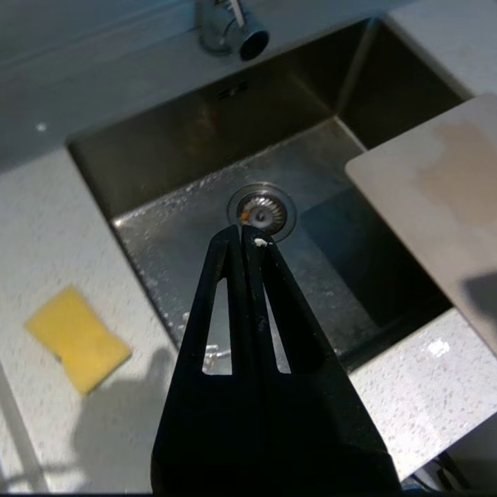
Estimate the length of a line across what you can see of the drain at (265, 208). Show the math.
True span: about 11.0 cm
Opposite edges: (232, 195), (295, 221)
Span in pixels = sqrt((295 - 232)^2 + (221 - 195)^2) = 68 px
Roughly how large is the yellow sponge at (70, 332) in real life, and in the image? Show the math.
True span: about 8.9 cm
Opposite edges: (45, 304), (108, 374)
Span in pixels = sqrt((108 - 45)^2 + (374 - 304)^2) = 94 px
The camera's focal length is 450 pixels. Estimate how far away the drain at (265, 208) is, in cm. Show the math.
Depth = focal length * true span / span in pixels = 450 * 11.0 / 68 = 72.8 cm
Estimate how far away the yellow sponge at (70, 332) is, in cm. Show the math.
Depth = focal length * true span / span in pixels = 450 * 8.9 / 94 = 42.6 cm
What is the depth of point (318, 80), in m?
0.698
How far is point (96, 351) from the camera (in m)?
0.401
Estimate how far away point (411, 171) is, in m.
0.510
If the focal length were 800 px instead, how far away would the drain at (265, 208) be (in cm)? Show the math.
Depth = focal length * true span / span in pixels = 800 * 11.0 / 68 = 129.4 cm
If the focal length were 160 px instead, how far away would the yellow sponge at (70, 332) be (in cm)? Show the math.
Depth = focal length * true span / span in pixels = 160 * 8.9 / 94 = 15.1 cm
